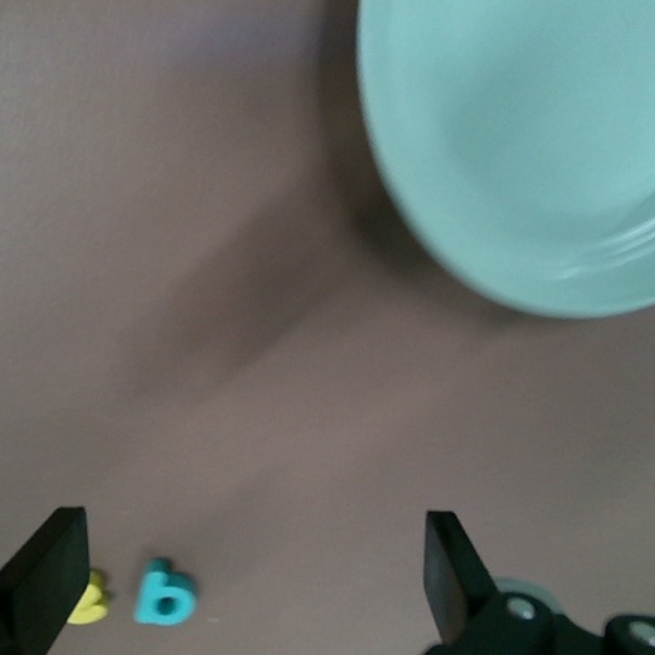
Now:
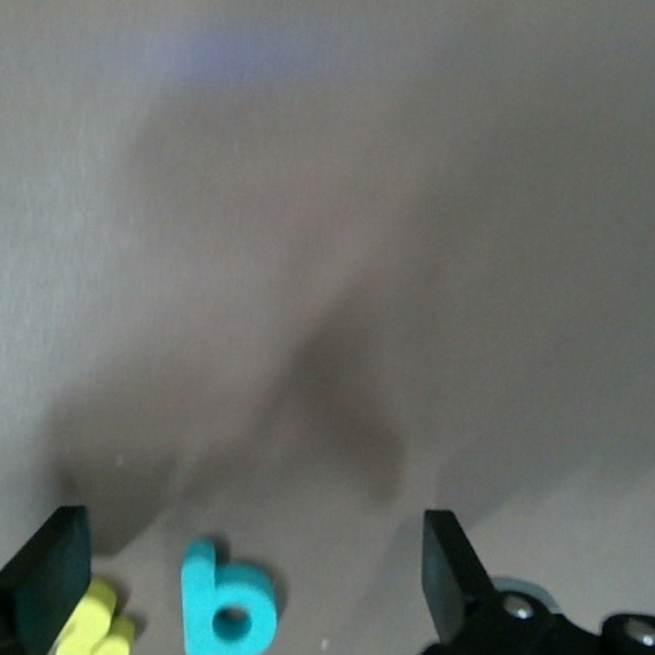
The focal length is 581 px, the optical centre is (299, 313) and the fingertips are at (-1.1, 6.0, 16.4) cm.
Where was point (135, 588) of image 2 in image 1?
[114, 577]
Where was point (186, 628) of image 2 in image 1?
[138, 604]
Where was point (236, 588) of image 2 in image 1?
[175, 588]
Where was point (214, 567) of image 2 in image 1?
[165, 576]
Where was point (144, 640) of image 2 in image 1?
[113, 606]
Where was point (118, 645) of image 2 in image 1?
[100, 608]
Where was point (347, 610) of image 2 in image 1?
[233, 604]
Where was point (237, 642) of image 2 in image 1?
[169, 614]
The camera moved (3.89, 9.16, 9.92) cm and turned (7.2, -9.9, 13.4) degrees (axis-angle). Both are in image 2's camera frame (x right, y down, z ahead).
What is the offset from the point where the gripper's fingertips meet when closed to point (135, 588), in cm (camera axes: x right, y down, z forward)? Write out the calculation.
In image 1: (114, 577)
Lens distortion: small
Corrected for the turn = (114, 577) rotated by (-7.2, 9.9, -13.4) degrees = (286, 687)
Shift in x = 286 - 135 = 151 px
Pixels from centre = 286 - 299 = -13 px
Depth = (focal length * move right - pixels from centre * move ahead) / shift = (581 * 3.89 - (-13) * 9.92) / 151 = (2260.09 - (-128.96)) / 151 = 2389.05 / 151 = 15.8 cm
Right of the camera = (x - centre x) * depth / focal length = (135 - 299) * 15.8 / 581 = -4.5 cm
Down from the camera = (y - centre y) * depth / focal length = (588 - 313) * 15.8 / 581 = 7.5 cm
From the fingertips = (right, down, depth) - fingertips = (-4.5, 7.5, 15.8) - (-1.1, 6.0, 16.4) = (-3.4, 1.5, -0.6) cm
Between the fingers? maybe
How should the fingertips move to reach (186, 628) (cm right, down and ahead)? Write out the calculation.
In image 1: (138, 604)
Lens distortion: small
Corrected for the turn = (138, 604) rotated by (-7.2, 9.9, -13.4) degrees = (317, 713)
Shift in x = 317 - 186 = 131 px
Pixels from centre = 317 - 299 = 18 px
Depth = (focal length * move right - pixels from centre * move ahead) / shift = (581 * 3.89 - 18 * 9.92) / 131 = (2260.09 - 178.56) / 131 = 2081.53 / 131 = 15.9 cm
Right of the camera = (x - centre x) * depth / focal length = (186 - 299) * 15.9 / 581 = -3.1 cm
Down from the camera = (y - centre y) * depth / focal length = (628 - 313) * 15.9 / 581 = 8.6 cm
From the fingertips = (right, down, depth) - fingertips = (-3.1, 8.6, 15.9) - (-1.1, 6.0, 16.4) = (-2.0, 2.6, -0.5) cm
Between the fingers? no
